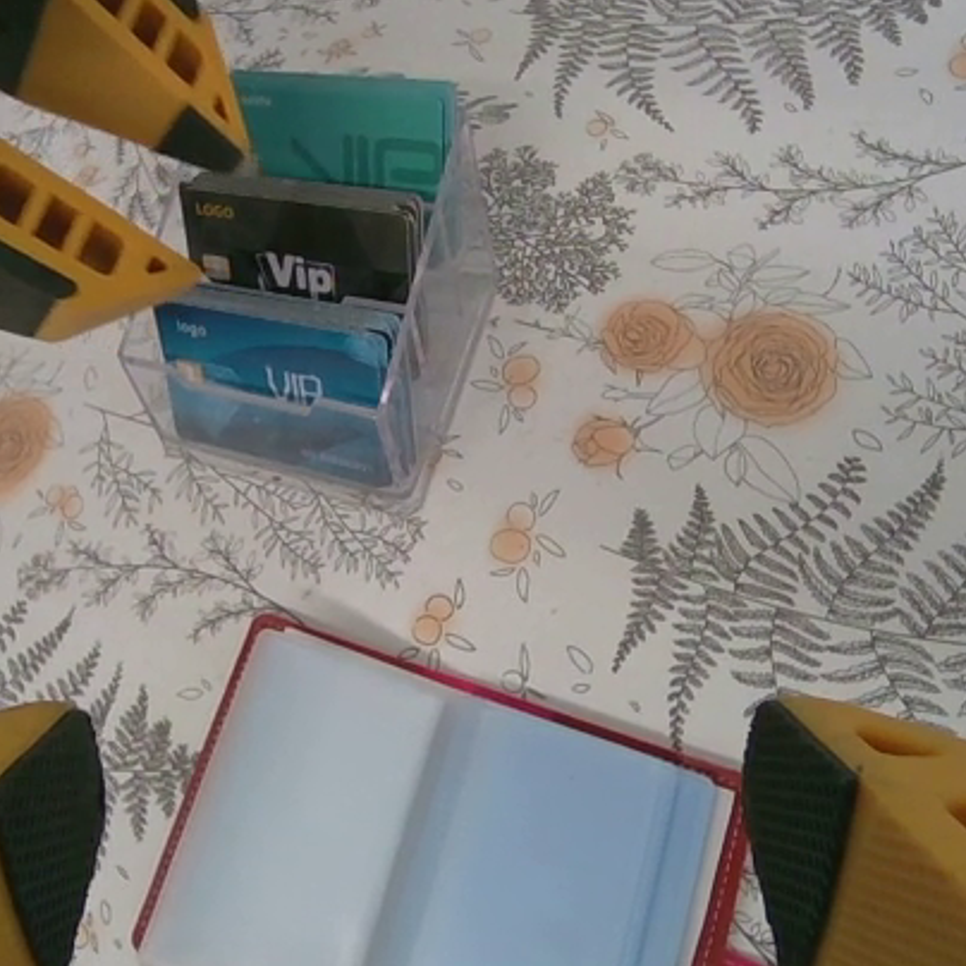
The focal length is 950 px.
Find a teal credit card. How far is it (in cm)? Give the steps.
Position in the image: (328, 130)
Edge pixels: (336, 183), (346, 78)
Size in the image = sqrt((346 - 336)^2 + (183 - 78)^2) = 105 px
Actual size ≈ 3.3 cm
Distance = focal length * actual size / size in the image = 950 * 3.3 / 105 = 29.9 cm
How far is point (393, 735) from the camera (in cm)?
27.7
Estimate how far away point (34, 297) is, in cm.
20.4
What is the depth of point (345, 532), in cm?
31.8
